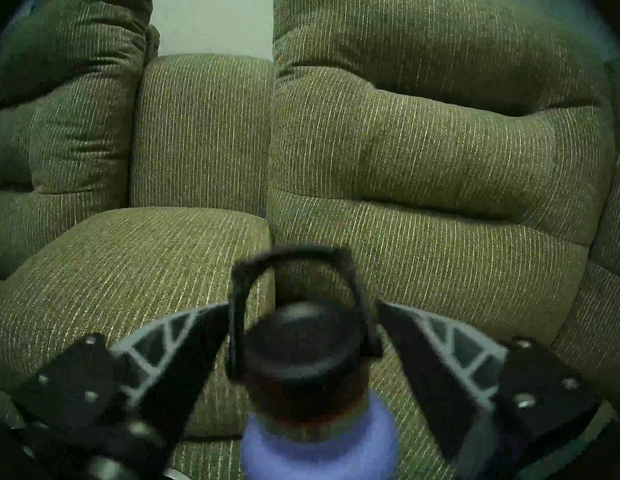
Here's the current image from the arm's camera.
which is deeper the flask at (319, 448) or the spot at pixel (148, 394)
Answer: The flask at (319, 448).
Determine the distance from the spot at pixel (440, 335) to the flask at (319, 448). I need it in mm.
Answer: Around 62 millimetres.
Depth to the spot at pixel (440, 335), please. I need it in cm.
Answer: Around 8.2 centimetres.
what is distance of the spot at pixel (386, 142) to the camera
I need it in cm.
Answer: Around 39.3 centimetres.
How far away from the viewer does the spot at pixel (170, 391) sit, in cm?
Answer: Around 6.9 centimetres.
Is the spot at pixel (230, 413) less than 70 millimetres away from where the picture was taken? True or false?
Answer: False.
